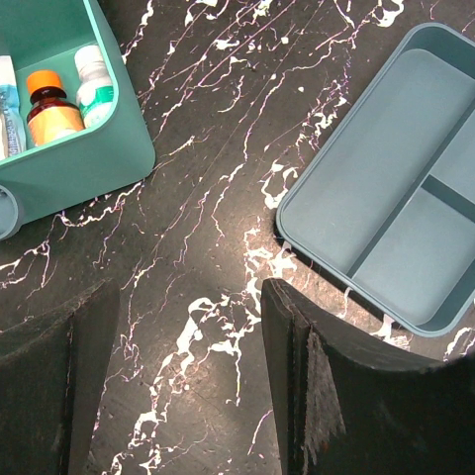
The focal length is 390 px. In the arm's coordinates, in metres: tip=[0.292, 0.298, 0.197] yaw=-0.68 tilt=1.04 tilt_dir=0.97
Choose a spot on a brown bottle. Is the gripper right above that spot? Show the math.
Brown bottle: pixel (54, 118)
Going straight down, the gripper lands at: (222, 293)
Offset right in the picture ≈ -0.127 m
Offset up in the picture ≈ 0.136 m
Picture right, in the arm's axes = (cos(yaw), sin(yaw)) = (cos(-0.68), sin(-0.68)) = (0.778, -0.629)
Picture up, in the arm's axes = (-sin(yaw), cos(yaw)) = (0.629, 0.778)
Move = offset right × picture right + offset up × picture up = -0.127 × (0.778, -0.629) + 0.136 × (0.629, 0.778) = (-0.013, 0.186) m
New position = tip + move = (0.292, 0.298) + (-0.013, 0.186) = (0.279, 0.484) m
Distance to move = √((-0.013)² + 0.186²) = 0.186 m
Lined up (within 0.02 m)? 0.186 ≥ 0.02, so no
